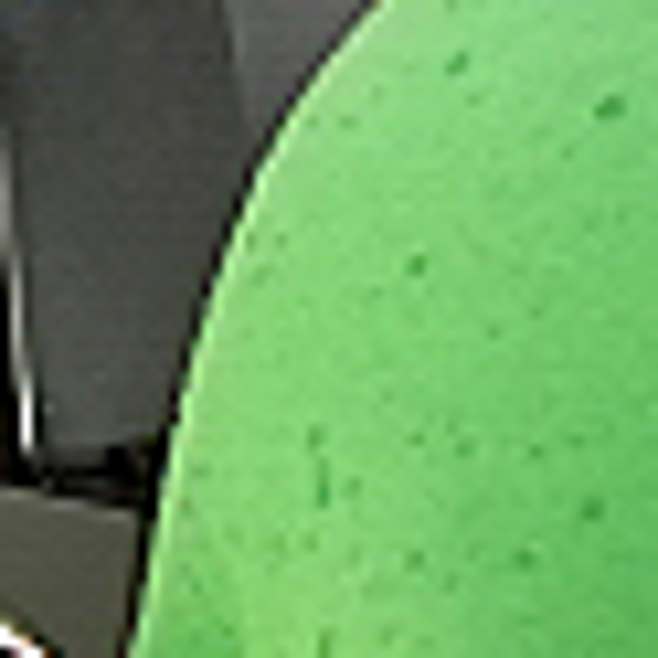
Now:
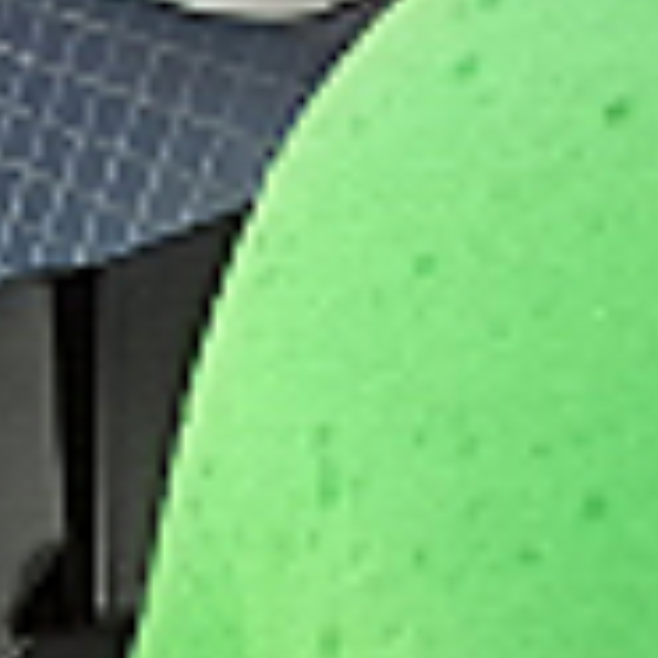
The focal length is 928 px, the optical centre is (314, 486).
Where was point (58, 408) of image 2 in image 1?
out of view
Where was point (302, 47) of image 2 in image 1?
out of view
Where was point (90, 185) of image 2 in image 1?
out of view
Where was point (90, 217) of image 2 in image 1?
out of view
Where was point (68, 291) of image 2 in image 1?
out of view
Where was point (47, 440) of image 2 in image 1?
out of view
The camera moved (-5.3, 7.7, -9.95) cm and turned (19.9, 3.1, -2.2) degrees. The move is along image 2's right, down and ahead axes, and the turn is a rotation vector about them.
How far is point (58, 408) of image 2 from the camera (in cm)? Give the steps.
Same point in image 1: out of view, so can't triangulate
Depth by eye ~ 59.6 cm
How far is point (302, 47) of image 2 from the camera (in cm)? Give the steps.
Same point in image 1: out of view, so can't triangulate
Depth by eye ~ 82.8 cm
